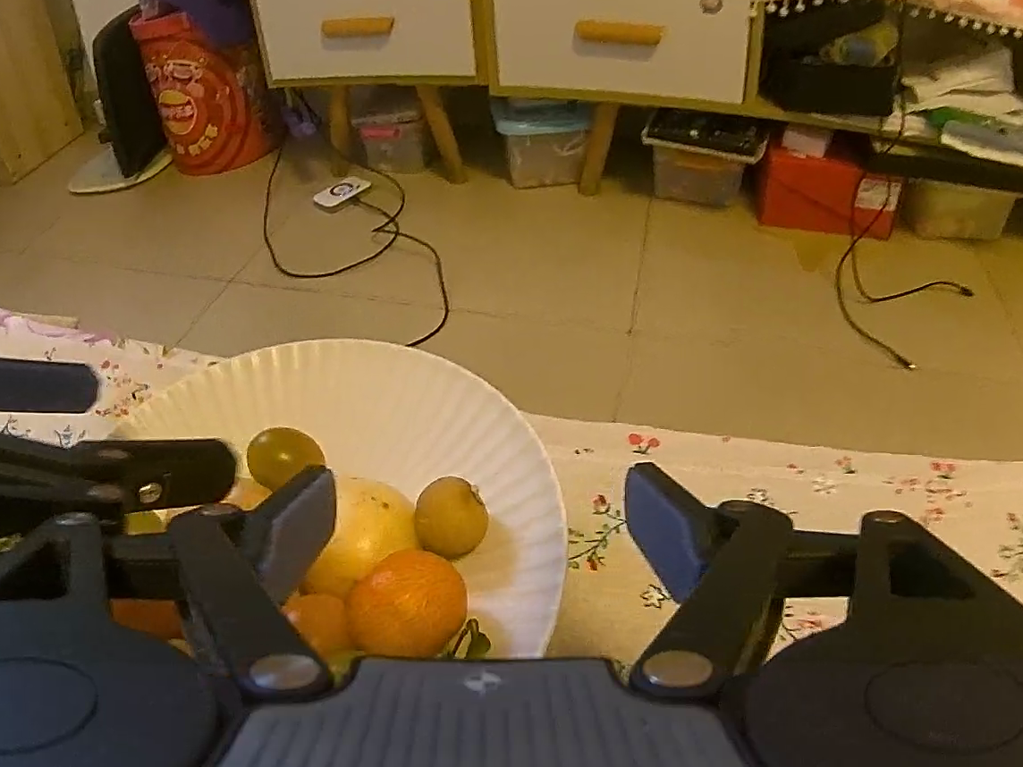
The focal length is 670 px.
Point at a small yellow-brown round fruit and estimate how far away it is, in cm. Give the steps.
Location: (452, 519)
Edge pixels: (431, 483), (466, 553)
Size in pixels = √((466 - 431)² + (553 - 483)²) = 78 px
True size ≈ 2.6 cm
Distance = focal length × true size / size in pixels = 670 × 2.6 / 78 = 22.3 cm
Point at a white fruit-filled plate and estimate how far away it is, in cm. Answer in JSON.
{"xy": [393, 415], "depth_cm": 27.1}
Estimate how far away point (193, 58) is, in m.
1.089
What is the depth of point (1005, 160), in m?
0.703
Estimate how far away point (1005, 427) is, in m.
0.624
